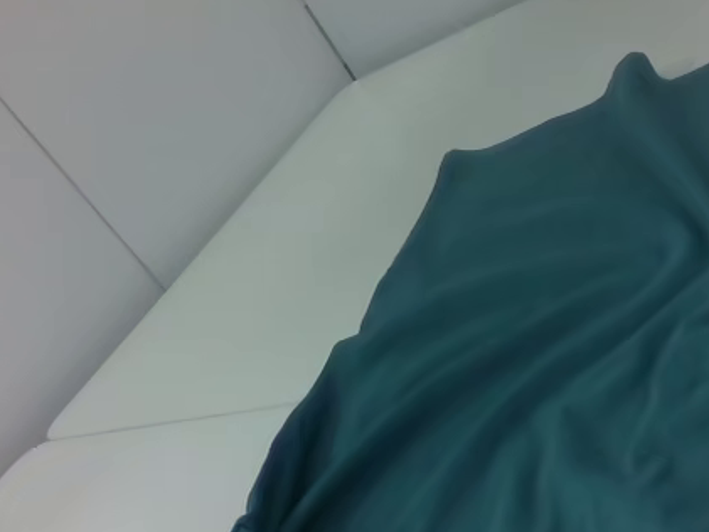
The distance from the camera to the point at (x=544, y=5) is 40.5 in.
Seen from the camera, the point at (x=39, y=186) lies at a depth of 39.0 in.
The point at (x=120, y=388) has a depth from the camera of 35.1 in.
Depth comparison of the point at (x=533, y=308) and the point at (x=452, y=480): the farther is the point at (x=533, y=308).
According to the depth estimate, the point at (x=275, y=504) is 21.0 in from the camera.
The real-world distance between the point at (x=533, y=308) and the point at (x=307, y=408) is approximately 5.8 in.
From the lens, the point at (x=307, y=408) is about 23.8 in away.
